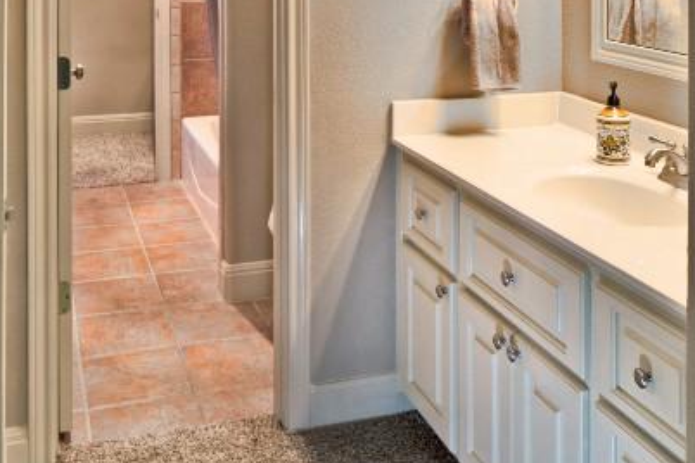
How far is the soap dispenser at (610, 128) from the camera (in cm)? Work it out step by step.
Endpoints: (614, 80), (612, 165)
True span ≈ 20.3 cm
Span in pixels = √((614 - 612)² + (165 - 80)²) = 85 px
Focal length ≈ 1060 px
Distance = focal length · true span / span in pixels = 1060 · 20.3 / 85 = 253.2 cm
